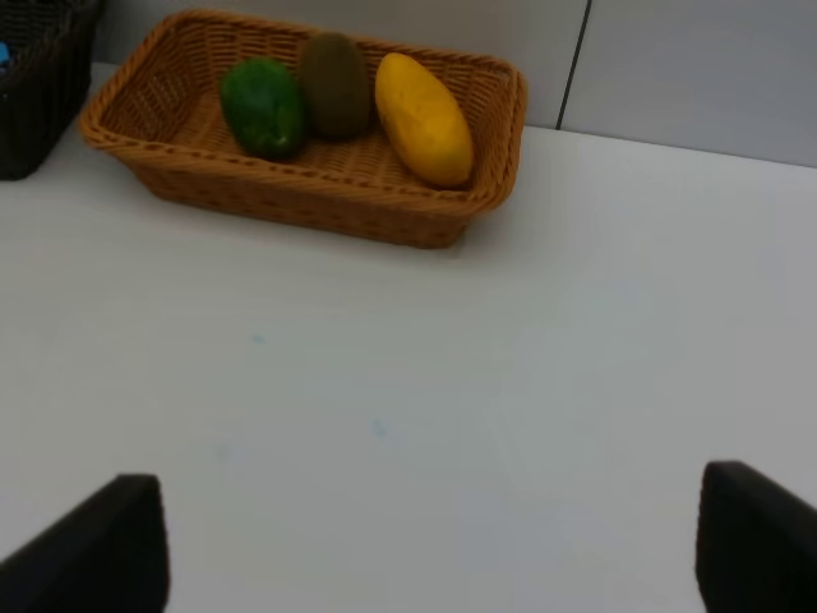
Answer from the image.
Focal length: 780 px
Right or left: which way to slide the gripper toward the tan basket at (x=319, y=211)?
left
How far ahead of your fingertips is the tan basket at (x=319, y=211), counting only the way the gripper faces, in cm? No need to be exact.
approximately 43 cm
